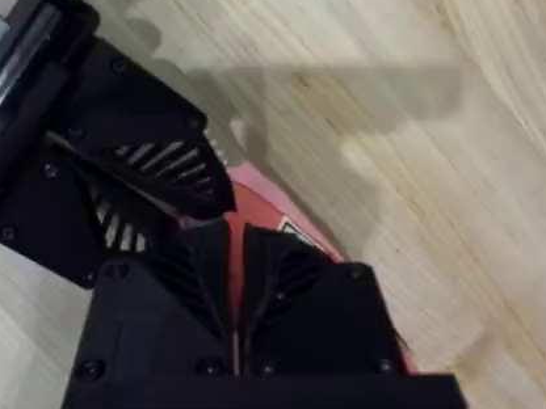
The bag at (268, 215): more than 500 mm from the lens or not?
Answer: No.
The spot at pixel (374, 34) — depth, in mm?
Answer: Approximately 283 mm.
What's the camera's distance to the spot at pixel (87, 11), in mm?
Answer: Approximately 169 mm.
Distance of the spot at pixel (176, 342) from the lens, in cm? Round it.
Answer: Approximately 12 cm.
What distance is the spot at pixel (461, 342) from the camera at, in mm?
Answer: Approximately 322 mm.
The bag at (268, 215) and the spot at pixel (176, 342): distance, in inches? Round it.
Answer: Approximately 5 in.
